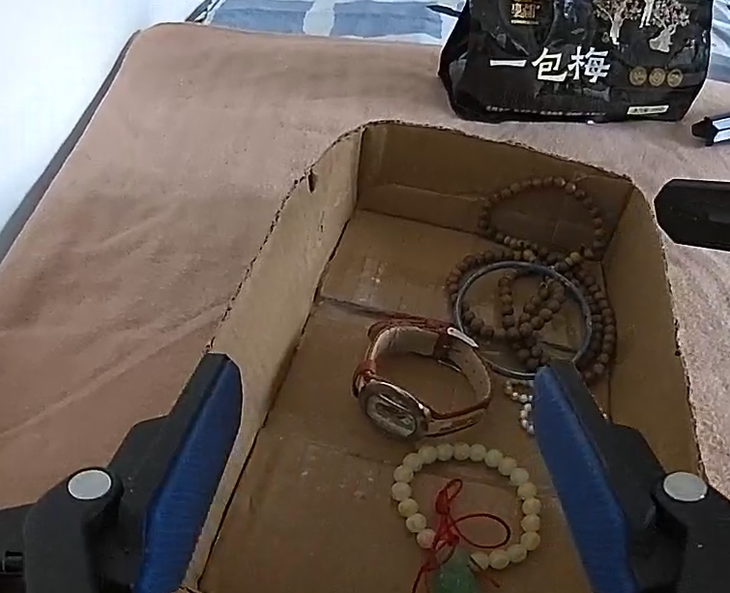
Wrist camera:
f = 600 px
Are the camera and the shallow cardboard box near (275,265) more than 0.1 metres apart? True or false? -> true
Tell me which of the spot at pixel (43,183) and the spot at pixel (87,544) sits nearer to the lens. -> the spot at pixel (87,544)
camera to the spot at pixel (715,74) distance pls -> about 0.622 metres
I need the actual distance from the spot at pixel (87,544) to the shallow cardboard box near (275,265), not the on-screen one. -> about 0.194 metres
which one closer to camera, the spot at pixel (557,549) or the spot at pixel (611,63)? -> the spot at pixel (557,549)
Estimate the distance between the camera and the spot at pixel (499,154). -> about 0.316 metres
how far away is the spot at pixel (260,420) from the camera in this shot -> about 0.251 metres
